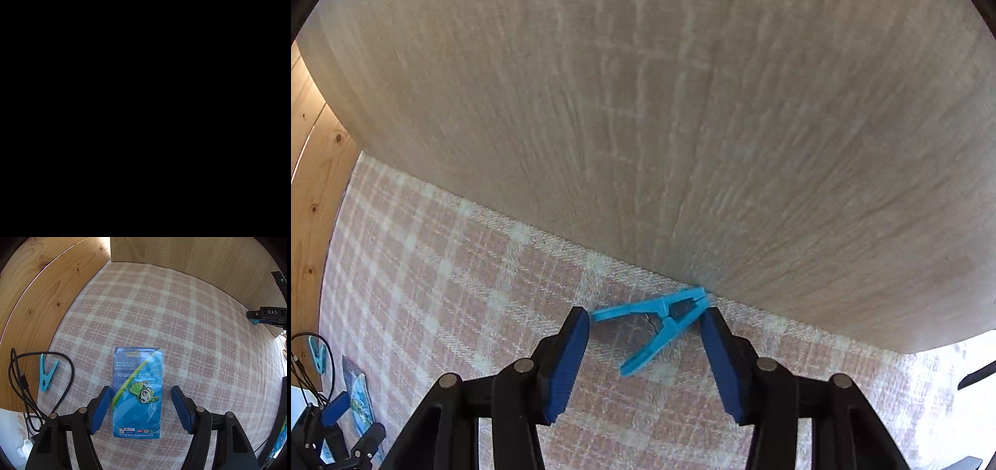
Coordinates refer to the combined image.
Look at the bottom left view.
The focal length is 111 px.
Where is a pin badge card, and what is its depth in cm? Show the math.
Pixel: (137, 393)
Edges: (112, 392), (162, 393)
Apparent size = sqrt((162 - 112)^2 + (393 - 392)^2) = 50 px
Physical size ≈ 5.2 cm
Depth = focal length * physical size / apparent size = 111 * 5.2 / 50 = 11.5 cm
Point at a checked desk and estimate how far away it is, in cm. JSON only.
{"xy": [197, 348], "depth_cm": 12.9}
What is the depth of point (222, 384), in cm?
11.8
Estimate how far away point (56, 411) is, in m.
0.111
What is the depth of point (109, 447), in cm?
10.2
